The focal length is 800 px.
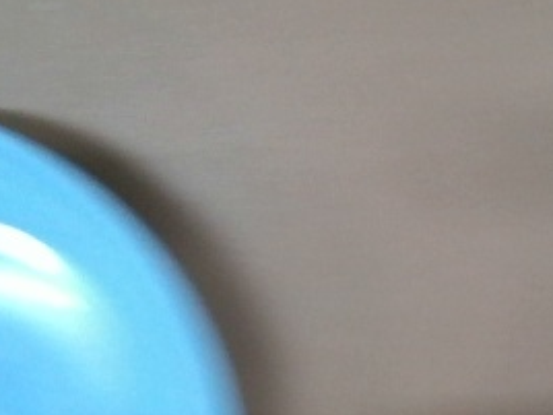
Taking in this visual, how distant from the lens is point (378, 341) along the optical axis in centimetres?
23.4

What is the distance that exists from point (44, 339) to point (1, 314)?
0.015m

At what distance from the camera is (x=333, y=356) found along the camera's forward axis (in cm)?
23.7

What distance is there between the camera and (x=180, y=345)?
0.742ft

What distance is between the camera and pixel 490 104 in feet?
0.735

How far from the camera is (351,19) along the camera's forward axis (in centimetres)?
23.1

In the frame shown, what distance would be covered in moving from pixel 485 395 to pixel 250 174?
0.312ft

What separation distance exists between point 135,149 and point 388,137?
0.075 m

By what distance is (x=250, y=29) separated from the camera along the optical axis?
23.7 centimetres

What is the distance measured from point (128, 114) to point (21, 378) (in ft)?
0.286

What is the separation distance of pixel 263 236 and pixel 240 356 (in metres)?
0.037

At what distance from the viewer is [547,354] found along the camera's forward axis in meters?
0.223

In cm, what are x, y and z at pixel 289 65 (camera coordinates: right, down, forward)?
(0.4, -4.0, 23.6)

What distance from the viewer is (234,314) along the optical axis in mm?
242

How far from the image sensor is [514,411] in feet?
0.741

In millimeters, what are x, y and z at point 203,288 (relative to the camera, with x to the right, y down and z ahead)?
(-22, 25, 244)

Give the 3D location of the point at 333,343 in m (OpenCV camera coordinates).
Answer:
(0.017, 0.041, 0.237)

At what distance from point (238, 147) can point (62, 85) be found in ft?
0.181
